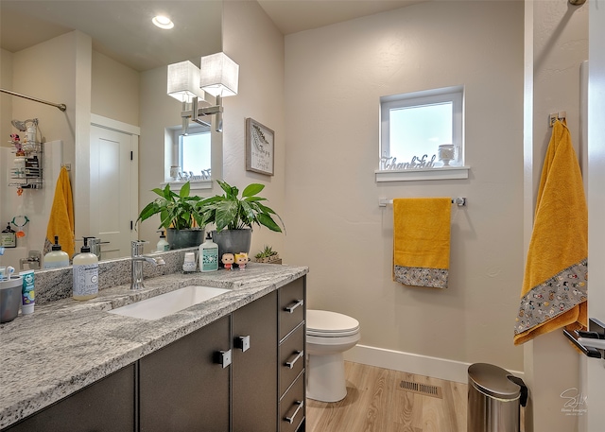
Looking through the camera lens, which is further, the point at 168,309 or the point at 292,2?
the point at 292,2

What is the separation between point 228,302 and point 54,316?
18.3 inches

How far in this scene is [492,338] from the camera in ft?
6.63

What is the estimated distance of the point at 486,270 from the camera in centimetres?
203

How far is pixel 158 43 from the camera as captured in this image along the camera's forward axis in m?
1.40

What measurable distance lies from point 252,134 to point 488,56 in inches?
67.5

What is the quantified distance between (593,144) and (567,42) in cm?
109

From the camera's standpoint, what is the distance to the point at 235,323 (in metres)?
0.98

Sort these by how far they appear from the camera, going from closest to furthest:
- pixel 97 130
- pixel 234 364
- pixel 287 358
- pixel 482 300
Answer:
pixel 234 364, pixel 97 130, pixel 287 358, pixel 482 300

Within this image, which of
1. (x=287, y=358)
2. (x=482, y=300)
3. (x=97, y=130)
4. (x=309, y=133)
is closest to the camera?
(x=97, y=130)

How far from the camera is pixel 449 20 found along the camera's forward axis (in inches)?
83.1

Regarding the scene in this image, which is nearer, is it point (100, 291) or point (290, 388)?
point (100, 291)

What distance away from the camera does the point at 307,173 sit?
2518 millimetres

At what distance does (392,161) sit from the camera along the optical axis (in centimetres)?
229

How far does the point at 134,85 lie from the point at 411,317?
7.38 ft

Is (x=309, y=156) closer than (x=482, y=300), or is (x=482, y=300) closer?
(x=482, y=300)

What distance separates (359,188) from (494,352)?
148cm

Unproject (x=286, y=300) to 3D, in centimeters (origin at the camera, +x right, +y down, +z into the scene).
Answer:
(-7, 39, 136)

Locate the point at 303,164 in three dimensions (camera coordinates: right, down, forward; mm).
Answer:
(12, -440, 2531)

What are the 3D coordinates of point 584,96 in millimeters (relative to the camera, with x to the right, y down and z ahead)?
(1287, -543, 1339)

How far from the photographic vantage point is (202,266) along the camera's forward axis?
4.80ft

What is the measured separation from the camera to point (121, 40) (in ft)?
4.08

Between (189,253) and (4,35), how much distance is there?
0.97 meters
